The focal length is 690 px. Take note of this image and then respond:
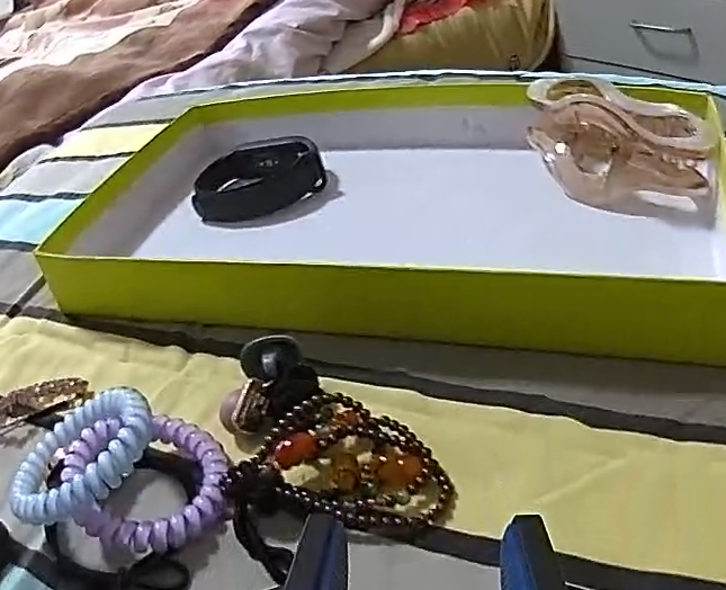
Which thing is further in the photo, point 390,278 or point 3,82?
point 3,82

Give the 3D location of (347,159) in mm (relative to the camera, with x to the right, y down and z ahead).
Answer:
(-9, -70, 353)

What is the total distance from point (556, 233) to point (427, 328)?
0.079 metres

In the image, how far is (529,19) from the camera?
1.039 meters

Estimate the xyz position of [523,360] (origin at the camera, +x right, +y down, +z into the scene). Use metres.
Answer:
(0.052, 0.021, 0.219)

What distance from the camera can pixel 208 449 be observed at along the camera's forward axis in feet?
0.677

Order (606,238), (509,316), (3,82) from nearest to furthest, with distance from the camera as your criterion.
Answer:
(509,316)
(606,238)
(3,82)

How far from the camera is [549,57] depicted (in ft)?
3.616

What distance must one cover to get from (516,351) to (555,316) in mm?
21

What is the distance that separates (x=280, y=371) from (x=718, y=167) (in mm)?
189

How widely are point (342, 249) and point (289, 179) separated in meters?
0.051

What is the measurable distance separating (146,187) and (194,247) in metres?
0.063

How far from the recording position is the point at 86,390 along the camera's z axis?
253 mm

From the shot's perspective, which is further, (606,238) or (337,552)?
(606,238)

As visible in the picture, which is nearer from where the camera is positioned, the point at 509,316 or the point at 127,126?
the point at 509,316

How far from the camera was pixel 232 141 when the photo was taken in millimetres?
387

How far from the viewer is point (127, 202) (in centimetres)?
33.7

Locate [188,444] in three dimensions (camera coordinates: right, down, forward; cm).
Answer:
(-5.5, 4.6, 21.0)

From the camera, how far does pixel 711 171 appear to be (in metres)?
0.257

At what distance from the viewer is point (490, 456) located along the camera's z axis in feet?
0.628

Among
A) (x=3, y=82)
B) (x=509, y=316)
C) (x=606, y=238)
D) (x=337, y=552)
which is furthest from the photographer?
(x=3, y=82)

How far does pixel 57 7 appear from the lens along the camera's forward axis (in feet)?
5.029

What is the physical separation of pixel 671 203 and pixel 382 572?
19.8 centimetres
